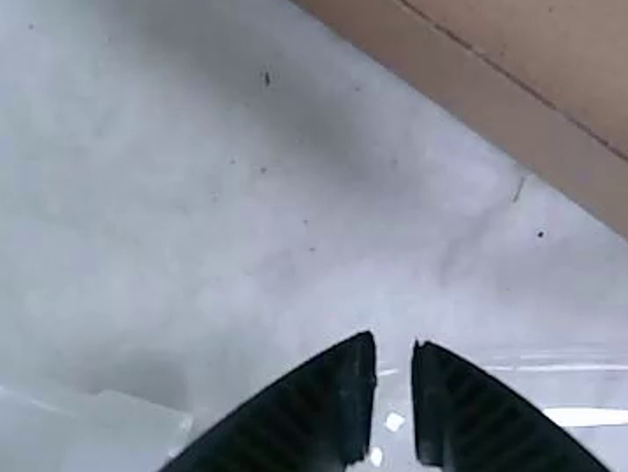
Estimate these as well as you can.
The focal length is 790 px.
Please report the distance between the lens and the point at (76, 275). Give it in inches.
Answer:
6.8
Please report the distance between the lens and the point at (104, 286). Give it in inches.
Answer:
6.8
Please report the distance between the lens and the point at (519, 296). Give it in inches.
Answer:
6.8
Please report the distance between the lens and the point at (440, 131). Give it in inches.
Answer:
6.9
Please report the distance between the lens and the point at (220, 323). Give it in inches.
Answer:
6.9
